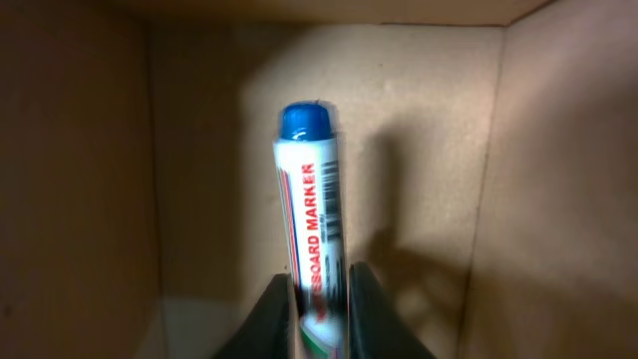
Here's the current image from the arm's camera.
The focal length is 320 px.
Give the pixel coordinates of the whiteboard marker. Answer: (311, 215)
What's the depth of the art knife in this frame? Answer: The camera can't see the art knife from here.
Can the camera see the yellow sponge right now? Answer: No
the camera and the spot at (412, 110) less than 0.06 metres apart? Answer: No
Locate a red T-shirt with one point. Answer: I'd need a view that shows the red T-shirt, and this one doesn't.
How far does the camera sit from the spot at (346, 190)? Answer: Approx. 0.124 metres
